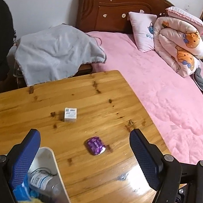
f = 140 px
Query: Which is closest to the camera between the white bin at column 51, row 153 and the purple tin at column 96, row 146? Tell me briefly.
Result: It's the white bin.
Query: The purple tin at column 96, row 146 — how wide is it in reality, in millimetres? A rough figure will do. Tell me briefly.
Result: Roughly 47 millimetres.
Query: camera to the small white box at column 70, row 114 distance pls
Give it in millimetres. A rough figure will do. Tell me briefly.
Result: 420 millimetres from the camera.
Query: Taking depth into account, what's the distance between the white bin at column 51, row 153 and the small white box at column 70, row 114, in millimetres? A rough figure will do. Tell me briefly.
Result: Approximately 153 millimetres.
